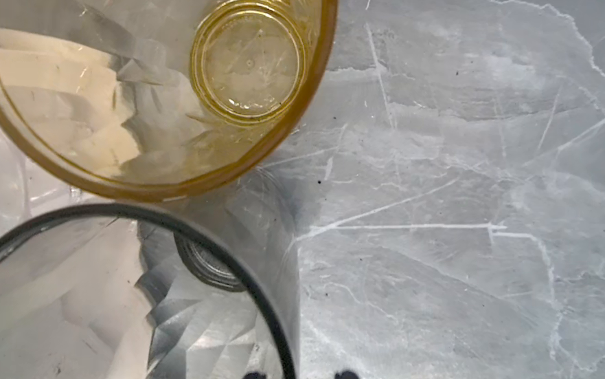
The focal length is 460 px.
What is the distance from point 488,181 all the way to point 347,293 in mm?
90

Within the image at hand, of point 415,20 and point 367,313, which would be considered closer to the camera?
point 415,20

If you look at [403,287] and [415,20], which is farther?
[403,287]

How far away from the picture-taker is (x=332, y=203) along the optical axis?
0.793 ft

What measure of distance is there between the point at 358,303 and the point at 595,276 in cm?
12.1

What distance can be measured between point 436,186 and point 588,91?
0.088 m

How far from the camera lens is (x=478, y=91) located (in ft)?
0.751

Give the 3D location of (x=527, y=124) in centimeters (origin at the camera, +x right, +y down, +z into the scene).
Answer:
(11.4, -3.1, 23.0)

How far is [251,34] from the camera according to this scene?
0.227 meters

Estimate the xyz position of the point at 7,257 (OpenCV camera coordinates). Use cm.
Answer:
(-6.5, 1.4, 10.6)

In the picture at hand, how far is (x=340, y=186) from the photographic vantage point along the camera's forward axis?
9.45 inches

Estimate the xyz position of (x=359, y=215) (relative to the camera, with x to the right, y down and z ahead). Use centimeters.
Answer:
(2.9, 1.1, 24.2)

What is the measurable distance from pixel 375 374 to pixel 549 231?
0.371 feet

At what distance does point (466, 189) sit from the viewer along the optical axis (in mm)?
237

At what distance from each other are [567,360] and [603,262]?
5.0cm

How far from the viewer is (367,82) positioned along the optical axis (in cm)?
23.1

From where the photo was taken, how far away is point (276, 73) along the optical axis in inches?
9.06

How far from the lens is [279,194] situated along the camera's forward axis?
0.796 ft

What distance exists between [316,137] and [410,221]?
0.063 m

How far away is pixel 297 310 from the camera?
244 millimetres
